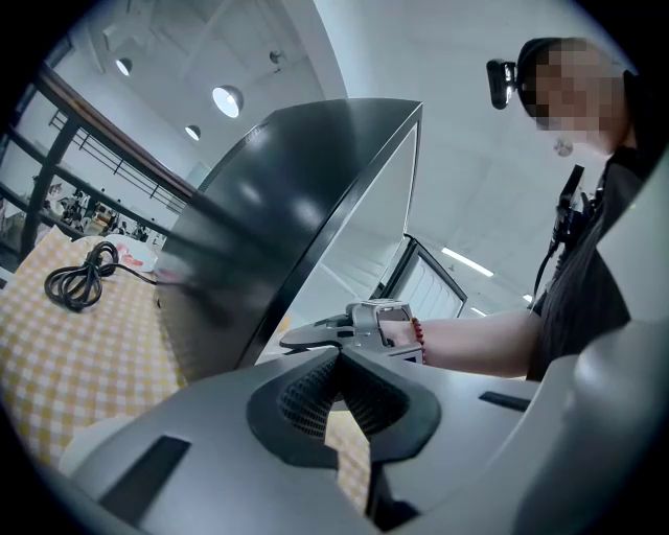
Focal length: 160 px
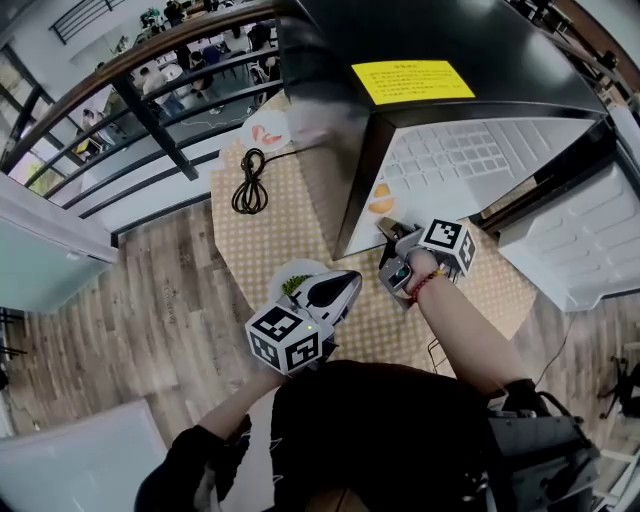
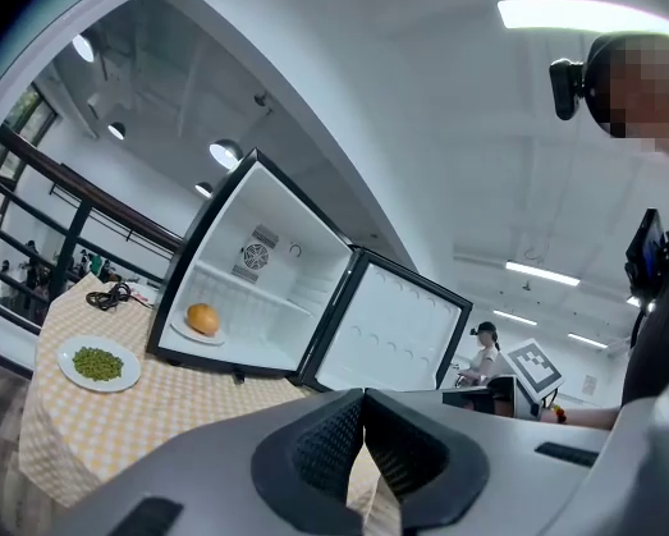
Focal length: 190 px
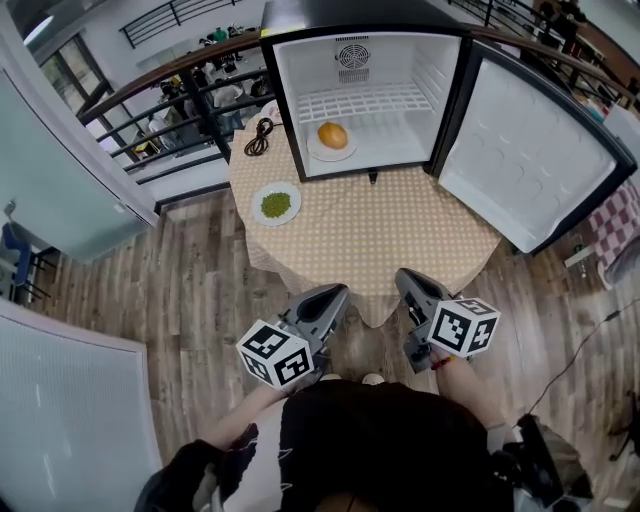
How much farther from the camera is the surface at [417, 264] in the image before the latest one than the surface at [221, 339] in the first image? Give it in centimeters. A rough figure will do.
261 centimeters

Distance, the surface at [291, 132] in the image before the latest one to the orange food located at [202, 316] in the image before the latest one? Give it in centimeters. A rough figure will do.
roughly 308 centimeters

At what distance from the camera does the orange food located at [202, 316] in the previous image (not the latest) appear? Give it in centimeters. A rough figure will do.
roughly 44 centimeters

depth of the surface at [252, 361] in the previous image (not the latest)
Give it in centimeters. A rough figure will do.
roughly 46 centimeters

